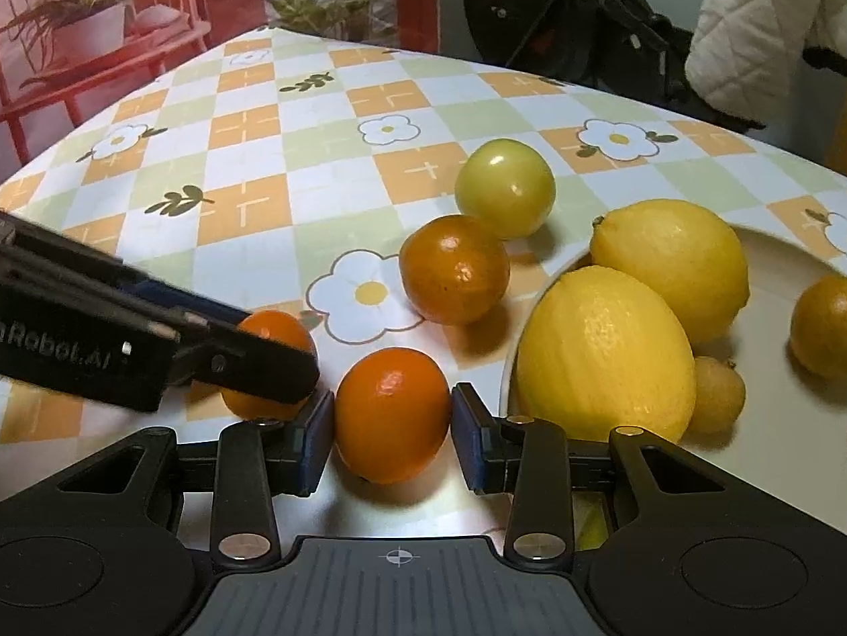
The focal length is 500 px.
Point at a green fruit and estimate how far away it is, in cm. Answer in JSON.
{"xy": [503, 187], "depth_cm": 21.0}
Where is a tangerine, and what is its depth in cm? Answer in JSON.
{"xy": [391, 401], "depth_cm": 12.7}
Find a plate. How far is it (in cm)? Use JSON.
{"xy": [786, 444], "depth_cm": 13.8}
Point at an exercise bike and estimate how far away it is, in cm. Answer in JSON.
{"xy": [552, 5], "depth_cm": 97.1}
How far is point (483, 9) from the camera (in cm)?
118.3
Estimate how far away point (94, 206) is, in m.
0.300
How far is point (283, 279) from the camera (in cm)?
23.3
